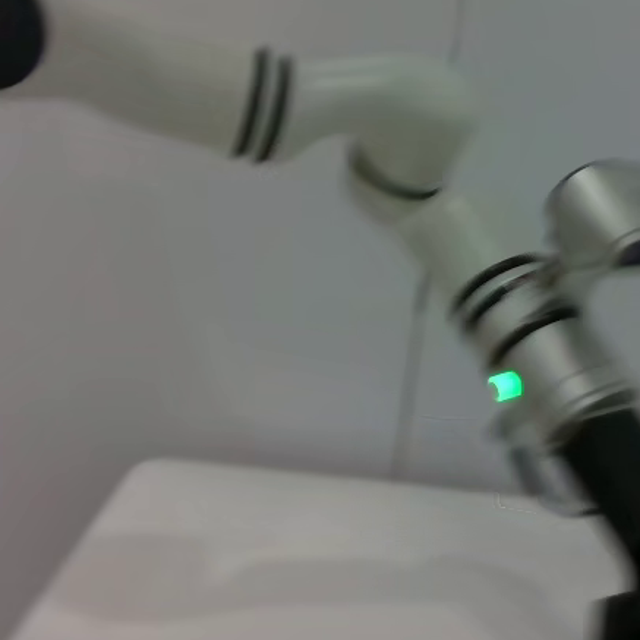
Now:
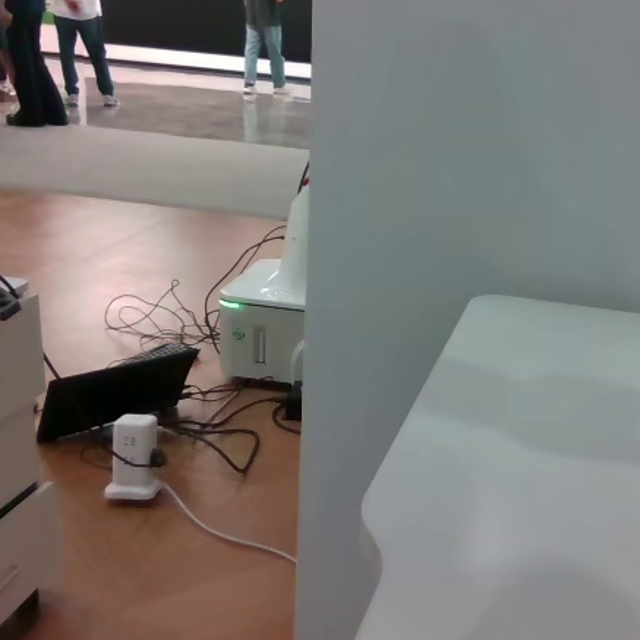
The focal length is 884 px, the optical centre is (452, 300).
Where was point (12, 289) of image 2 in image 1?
out of view
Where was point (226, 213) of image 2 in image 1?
out of view
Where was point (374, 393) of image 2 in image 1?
[24, 576]
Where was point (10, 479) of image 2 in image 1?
out of view
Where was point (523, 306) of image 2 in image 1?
[194, 475]
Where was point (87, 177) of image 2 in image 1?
out of view
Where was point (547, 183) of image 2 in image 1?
[222, 346]
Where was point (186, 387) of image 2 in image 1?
out of view
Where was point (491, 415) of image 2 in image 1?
[130, 608]
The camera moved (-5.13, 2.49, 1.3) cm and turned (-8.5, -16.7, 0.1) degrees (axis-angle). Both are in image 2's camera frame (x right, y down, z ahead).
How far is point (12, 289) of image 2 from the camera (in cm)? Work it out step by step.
Match in image 1: out of view, so can't triangulate
Depth by eye ≈ 113.6 cm
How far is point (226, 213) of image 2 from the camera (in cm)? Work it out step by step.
Match in image 1: out of view, so can't triangulate
Depth by eye ≈ 323.0 cm
